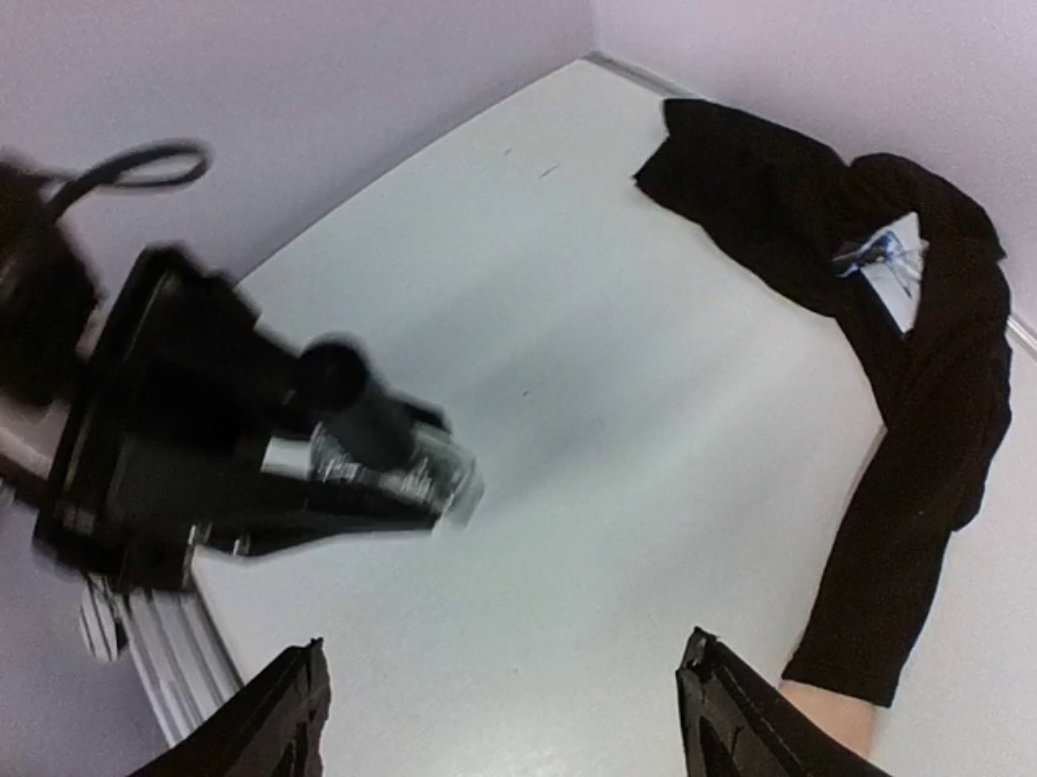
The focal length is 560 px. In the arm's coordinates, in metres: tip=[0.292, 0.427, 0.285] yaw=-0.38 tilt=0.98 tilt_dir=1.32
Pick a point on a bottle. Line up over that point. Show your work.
Bottle: at (397, 462)
Going straight down, the gripper lands at: (589, 669)
Error right in the picture ≈ -0.027 m
Error up in the picture ≈ 0.044 m
Picture right, in the arm's axes = (cos(yaw), sin(yaw)) = (cos(-0.38), sin(-0.38)) = (0.929, -0.371)
Picture up, in the arm's axes = (-sin(yaw), cos(yaw)) = (0.371, 0.929)
Move = error right × picture right + error up × picture up = -0.027 × (0.929, -0.371) + 0.044 × (0.371, 0.929) = (-0.009, 0.051) m
New position = tip + move = (0.292, 0.427) + (-0.009, 0.051) = (0.283, 0.478) m
Distance to move = √((-0.009)² + 0.051²) = 0.052 m
Lined up before moving (within 0.02 m)? 0.052 ≥ 0.02, so no
